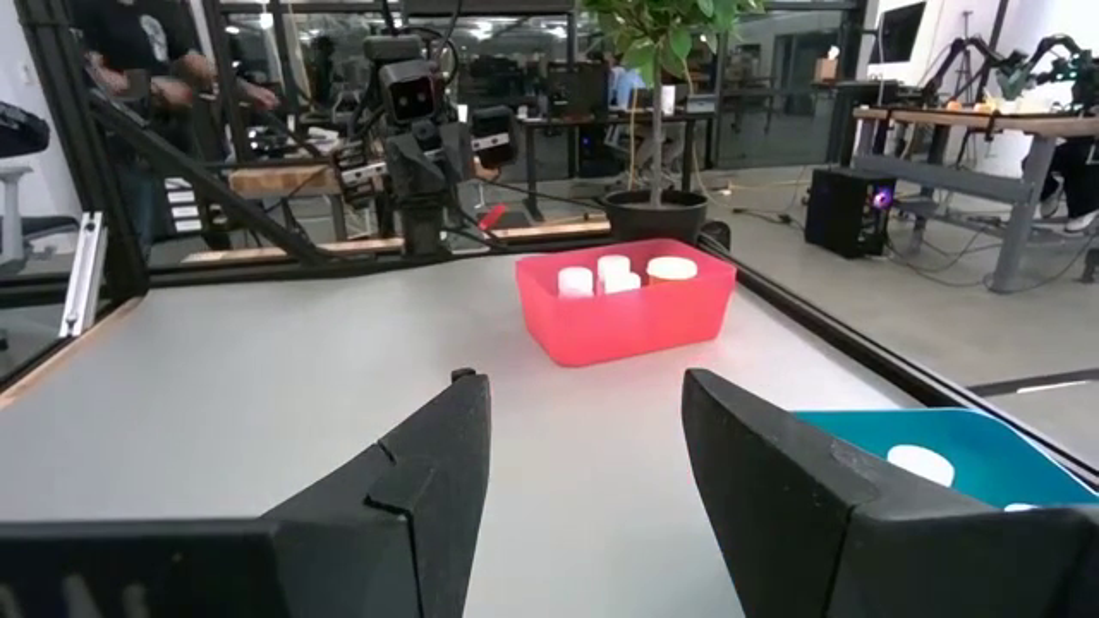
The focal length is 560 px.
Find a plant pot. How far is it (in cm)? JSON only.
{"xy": [643, 222], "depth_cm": 59.7}
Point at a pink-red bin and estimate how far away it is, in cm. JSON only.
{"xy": [589, 332], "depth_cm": 46.4}
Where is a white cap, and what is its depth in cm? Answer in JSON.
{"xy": [574, 277], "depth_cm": 51.8}
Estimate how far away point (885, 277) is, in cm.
295.9
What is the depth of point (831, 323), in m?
0.503
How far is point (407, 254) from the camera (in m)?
0.739
